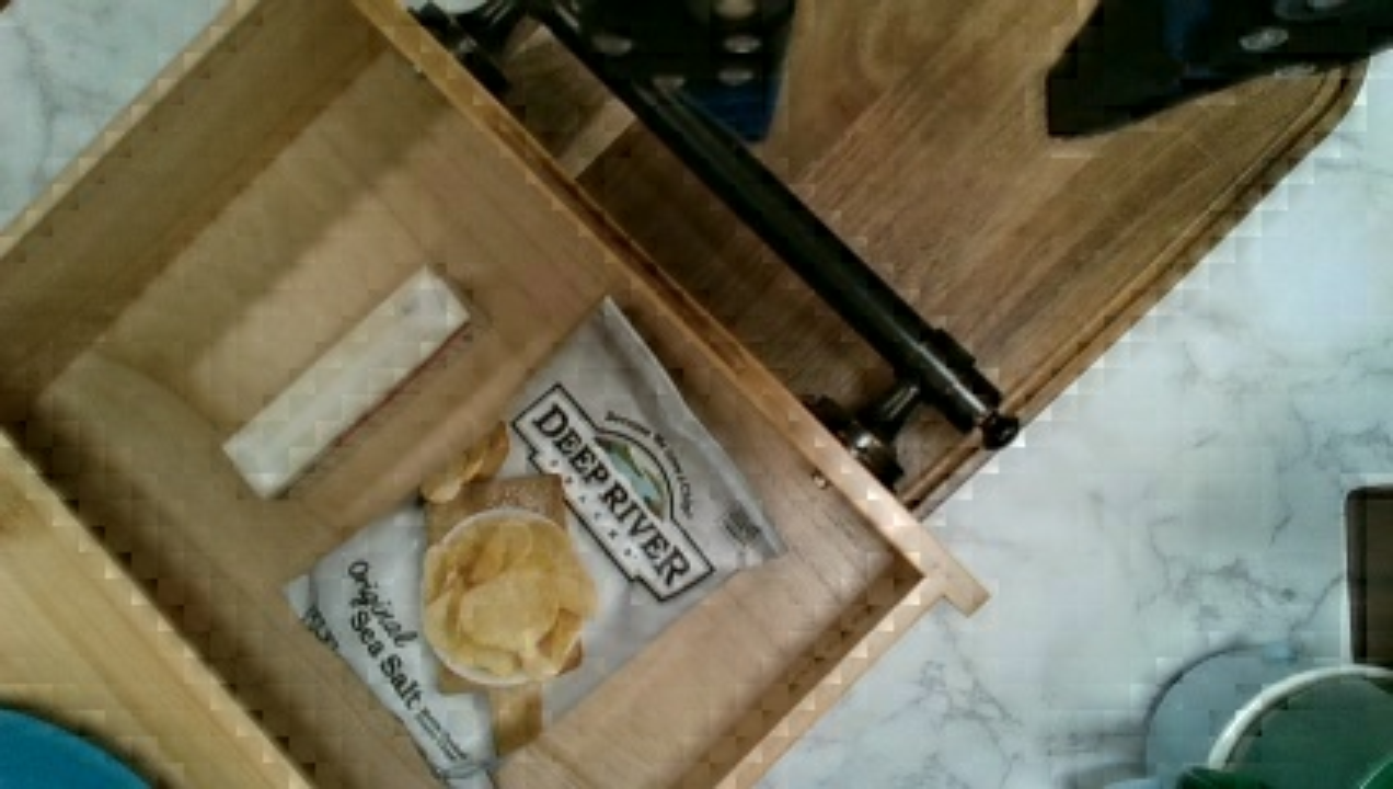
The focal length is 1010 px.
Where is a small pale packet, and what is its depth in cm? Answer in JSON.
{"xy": [346, 382], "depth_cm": 43.0}
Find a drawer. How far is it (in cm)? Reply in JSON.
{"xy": [330, 330], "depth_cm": 46.7}
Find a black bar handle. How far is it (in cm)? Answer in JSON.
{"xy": [790, 248], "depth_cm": 39.2}
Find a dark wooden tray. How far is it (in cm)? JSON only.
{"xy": [1052, 212], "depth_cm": 45.3}
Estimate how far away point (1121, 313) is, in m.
0.448
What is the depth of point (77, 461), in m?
0.472
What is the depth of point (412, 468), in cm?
45.6
